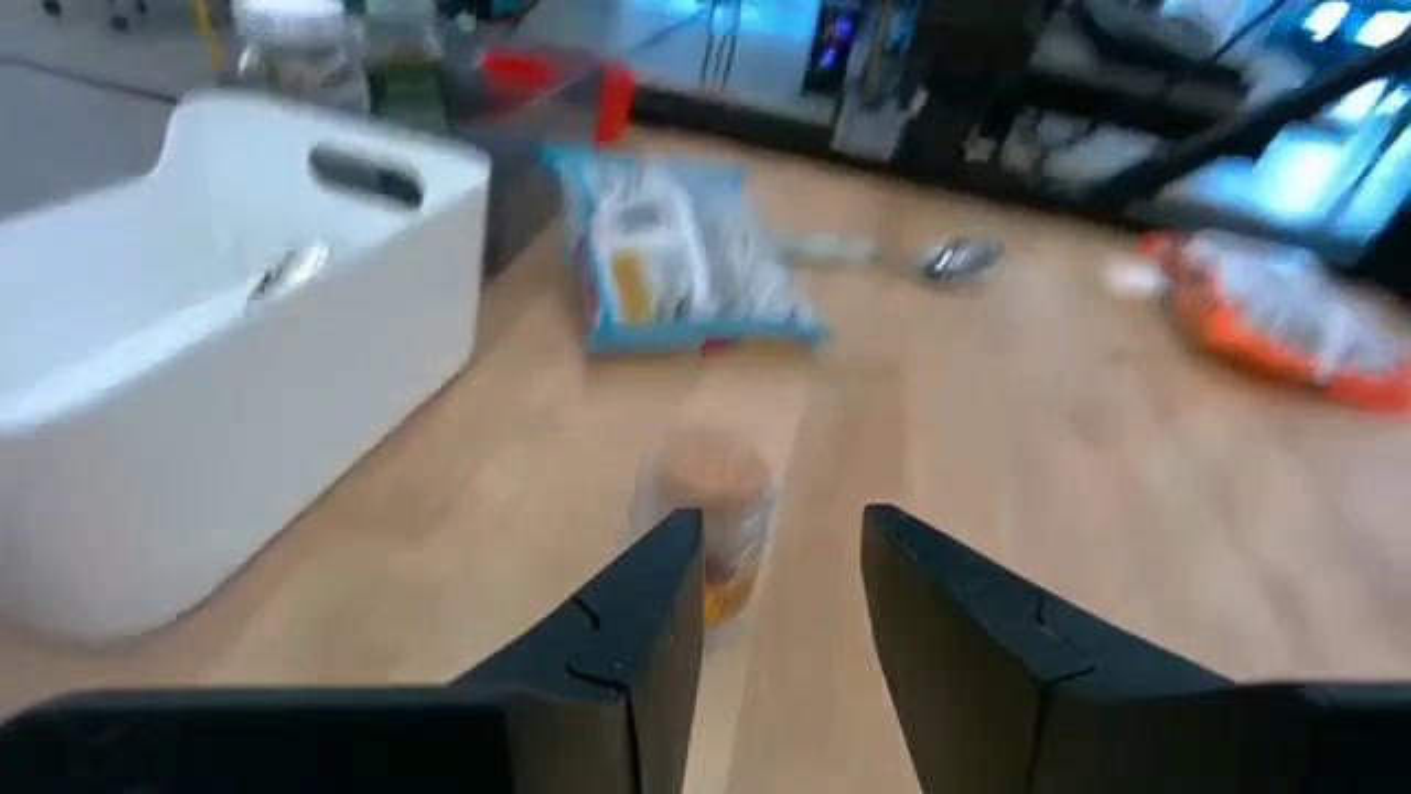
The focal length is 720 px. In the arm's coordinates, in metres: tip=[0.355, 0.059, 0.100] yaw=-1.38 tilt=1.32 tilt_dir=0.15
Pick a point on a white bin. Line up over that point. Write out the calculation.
White bin: pixel (199, 400)
Spot straight below the gripper: below the picture
Offset right in the picture ≈ -0.133 m
Offset up in the picture ≈ 0.066 m
Picture right, in the arm's axes = (cos(yaw), sin(yaw)) = (cos(-1.38), sin(-1.38)) = (0.190, -0.982)
Picture up, in the arm's axes = (-sin(yaw), cos(yaw)) = (0.982, 0.190)
Move = offset right * picture right + offset up * picture up = -0.133 * (0.190, -0.982) + 0.066 * (0.982, 0.190) = (0.040, 0.143) m
New position = tip + move = (0.355, 0.059) + (0.040, 0.143) = (0.395, 0.202) m
Length of the move = sqrt(0.040^2 + 0.143^2) = 0.148 m
Lined up before moving (within 0.02 m)? 0.148 >= 0.02, so no
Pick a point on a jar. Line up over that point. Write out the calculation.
Jar: pixel (708, 473)
Spot straight below the gripper: below the picture
Offset right in the picture ≈ -0.004 m
Offset up in the picture ≈ 0.070 m
Picture right, in the arm's axes = (cos(yaw), sin(yaw)) = (cos(-1.38), sin(-1.38)) = (0.190, -0.982)
Picture up, in the arm's axes = (-sin(yaw), cos(yaw)) = (0.982, 0.190)
Move = offset right * picture right + offset up * picture up = -0.004 * (0.190, -0.982) + 0.070 * (0.982, 0.190) = (0.068, 0.017) m
New position = tip + move = (0.355, 0.059) + (0.068, 0.017) = (0.423, 0.076) m
Length of the move = sqrt(0.068^2 + 0.017^2) = 0.070 m
Lined up before moving (within 0.02 m)? 0.070 >= 0.02, so no
